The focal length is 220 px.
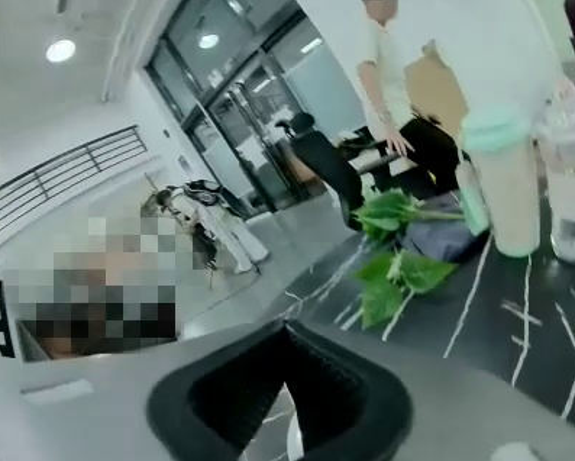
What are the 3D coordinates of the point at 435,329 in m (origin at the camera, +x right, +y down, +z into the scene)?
(0.186, 0.129, 0.237)

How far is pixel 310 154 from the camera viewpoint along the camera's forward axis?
4.344ft

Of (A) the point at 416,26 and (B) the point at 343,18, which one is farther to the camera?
(B) the point at 343,18

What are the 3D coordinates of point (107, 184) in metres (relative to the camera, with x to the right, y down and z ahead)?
(-3.911, -0.931, 3.952)

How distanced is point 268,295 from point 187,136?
4246mm

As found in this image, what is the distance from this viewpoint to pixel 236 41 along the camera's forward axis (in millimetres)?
2803

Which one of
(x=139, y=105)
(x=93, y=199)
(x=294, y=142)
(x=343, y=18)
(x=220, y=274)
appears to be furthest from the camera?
(x=139, y=105)

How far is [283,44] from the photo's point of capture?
257.8cm

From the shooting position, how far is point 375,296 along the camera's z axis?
1.025 feet

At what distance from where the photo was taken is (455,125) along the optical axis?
1.91 metres

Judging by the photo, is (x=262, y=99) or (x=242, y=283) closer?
(x=242, y=283)

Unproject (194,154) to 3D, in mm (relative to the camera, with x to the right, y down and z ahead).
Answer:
(-2127, -1714, 4624)

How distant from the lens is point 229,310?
7.025 feet

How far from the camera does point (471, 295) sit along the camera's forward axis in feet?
0.78

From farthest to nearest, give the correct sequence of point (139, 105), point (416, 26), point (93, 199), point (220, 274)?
point (139, 105) > point (93, 199) > point (220, 274) > point (416, 26)

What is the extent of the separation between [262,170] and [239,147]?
65.6cm

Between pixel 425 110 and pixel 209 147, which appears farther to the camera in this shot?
pixel 209 147

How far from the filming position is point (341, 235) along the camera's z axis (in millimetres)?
2217

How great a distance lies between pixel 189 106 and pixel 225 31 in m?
1.81

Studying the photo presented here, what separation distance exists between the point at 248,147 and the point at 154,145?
9.155 feet

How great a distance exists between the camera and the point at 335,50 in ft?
6.87

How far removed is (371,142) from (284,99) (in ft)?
5.00

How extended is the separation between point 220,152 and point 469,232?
472.9 centimetres
